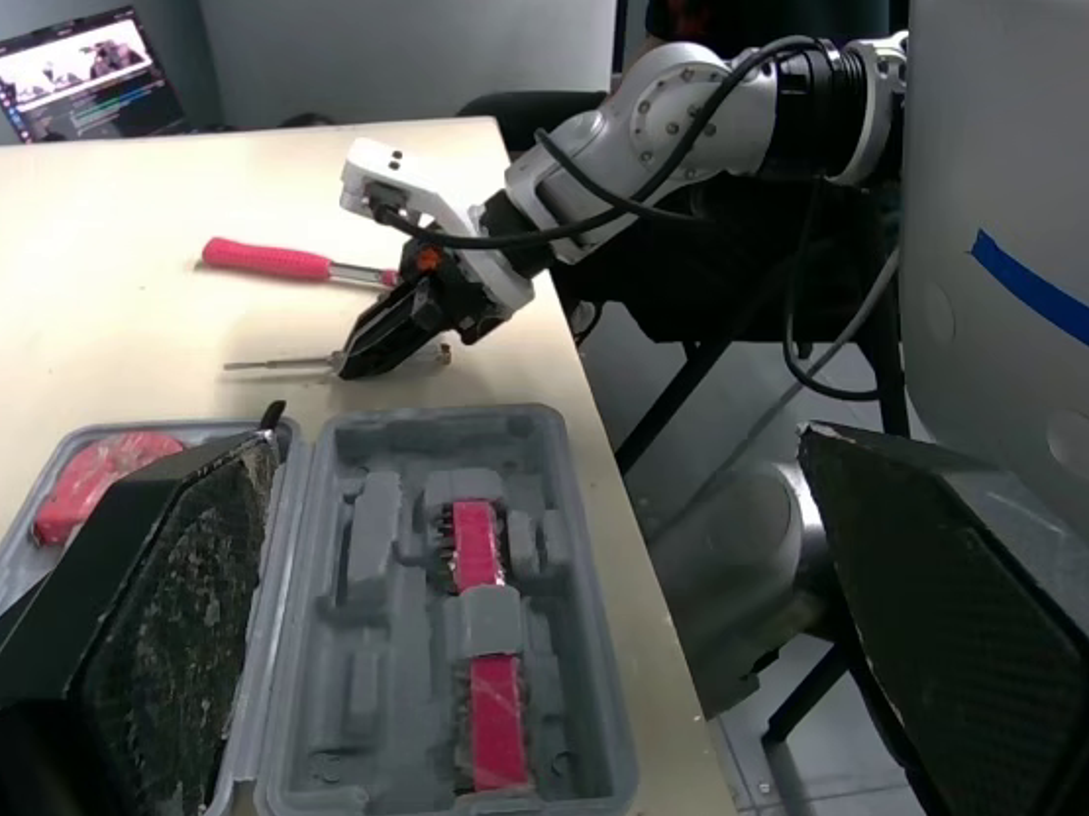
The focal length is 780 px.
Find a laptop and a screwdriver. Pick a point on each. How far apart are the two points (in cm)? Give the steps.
Laptop: pixel (75, 81), depth: about 90.6 cm
Screwdriver: pixel (222, 254), depth: about 52.7 cm
Gap across the image: about 40.1 cm
Depth gap = 90.6 - 52.7 = 37.9 cm
Straight-line distance = sqrt(gap across the image^2 + depth gap^2) = sqrt(40.1^2 + 37.9^2) = 55.2 cm
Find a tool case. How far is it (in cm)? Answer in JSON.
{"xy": [344, 730], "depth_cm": 25.5}
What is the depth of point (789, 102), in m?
0.337
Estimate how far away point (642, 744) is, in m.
0.256
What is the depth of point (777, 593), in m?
0.408
